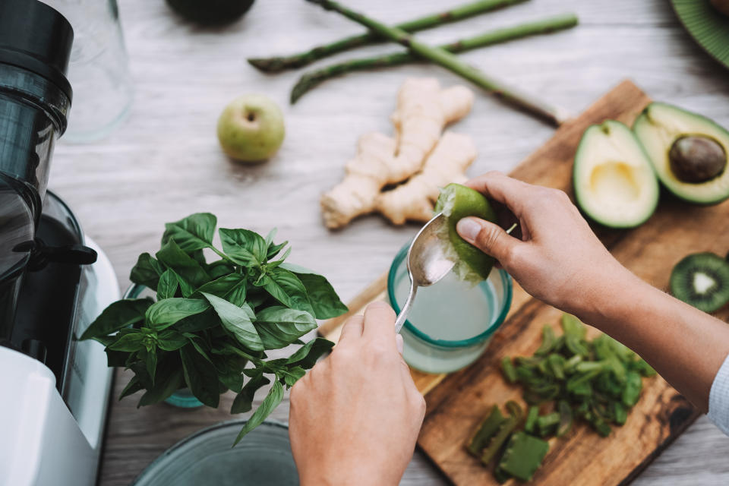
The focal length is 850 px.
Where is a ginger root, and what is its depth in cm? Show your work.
Pixel: (395, 153)
Opposite edges: (325, 222), (454, 86)
Span in the image = sqrt((454 - 325)**2 + (222 - 86)**2) = 187 px
Actual span ~ 15.9 cm
Distance from the camera = focal length * actual span / span in the image = 850 * 15.9 / 187 = 72.3 cm
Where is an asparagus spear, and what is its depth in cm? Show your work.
Pixel: (450, 48)
Opposite edges: (291, 91), (575, 18)
Span in the image = sqrt((575 - 291)**2 + (91 - 18)**2) = 293 px
Actual span ~ 26.6 cm
Distance from the camera = focal length * actual span / span in the image = 850 * 26.6 / 293 = 77.2 cm
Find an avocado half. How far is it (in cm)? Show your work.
Pixel: (614, 177)
Opposite edges: (598, 124), (630, 227)
Span in the image = sqrt((630 - 598)**2 + (227 - 124)**2) = 108 px
Actual span ~ 8.8 cm
Distance from the camera = focal length * actual span / span in the image = 850 * 8.8 / 108 = 69.3 cm
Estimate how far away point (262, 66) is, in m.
0.747
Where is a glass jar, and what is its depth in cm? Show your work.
Pixel: (448, 317)
Opposite edges: (405, 321), (507, 312)
Span in the image = sqrt((507 - 405)**2 + (321 - 312)**2) = 102 px
Actual span ~ 7.5 cm
Distance from the camera = focal length * actual span / span in the image = 850 * 7.5 / 102 = 62.5 cm
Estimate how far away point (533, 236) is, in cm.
57.2
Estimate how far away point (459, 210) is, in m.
0.577
